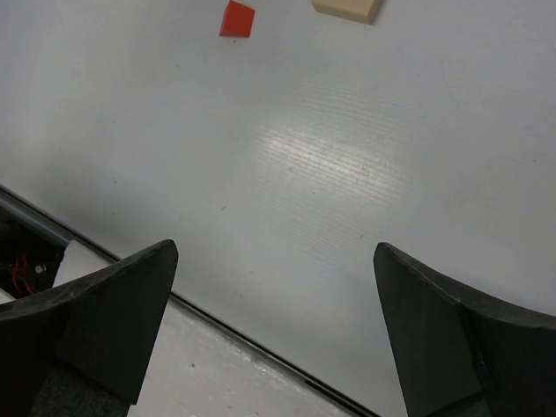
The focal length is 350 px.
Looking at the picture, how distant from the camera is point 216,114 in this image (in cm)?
37.1

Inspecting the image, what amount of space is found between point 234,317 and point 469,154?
261 millimetres

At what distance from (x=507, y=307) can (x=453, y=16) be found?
0.285m

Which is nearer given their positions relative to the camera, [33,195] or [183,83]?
[183,83]

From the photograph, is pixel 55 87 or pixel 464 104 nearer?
pixel 464 104

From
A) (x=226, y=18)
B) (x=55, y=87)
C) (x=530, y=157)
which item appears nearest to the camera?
(x=530, y=157)

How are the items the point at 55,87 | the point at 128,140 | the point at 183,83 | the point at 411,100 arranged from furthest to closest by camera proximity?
the point at 55,87, the point at 128,140, the point at 183,83, the point at 411,100

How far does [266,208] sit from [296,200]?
32 millimetres

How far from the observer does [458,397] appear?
0.249 feet

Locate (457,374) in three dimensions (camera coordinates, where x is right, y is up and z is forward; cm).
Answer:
(4.0, -3.7, 7.6)

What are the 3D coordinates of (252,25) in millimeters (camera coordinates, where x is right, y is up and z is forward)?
(-27, 192, 358)

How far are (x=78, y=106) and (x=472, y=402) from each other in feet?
1.742

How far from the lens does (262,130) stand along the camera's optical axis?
347 mm

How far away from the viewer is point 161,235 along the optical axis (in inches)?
15.55

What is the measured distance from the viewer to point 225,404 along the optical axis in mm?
347

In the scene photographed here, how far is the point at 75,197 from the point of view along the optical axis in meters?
0.460

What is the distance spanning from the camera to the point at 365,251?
0.299 meters

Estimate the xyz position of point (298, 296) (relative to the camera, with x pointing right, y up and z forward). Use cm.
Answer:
(1.9, -8.2, 32.3)

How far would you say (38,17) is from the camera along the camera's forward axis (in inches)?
20.15

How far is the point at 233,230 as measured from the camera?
0.355 m

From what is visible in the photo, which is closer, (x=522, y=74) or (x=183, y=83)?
(x=522, y=74)

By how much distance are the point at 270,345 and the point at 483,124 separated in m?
0.269

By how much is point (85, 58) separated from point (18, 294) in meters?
0.341
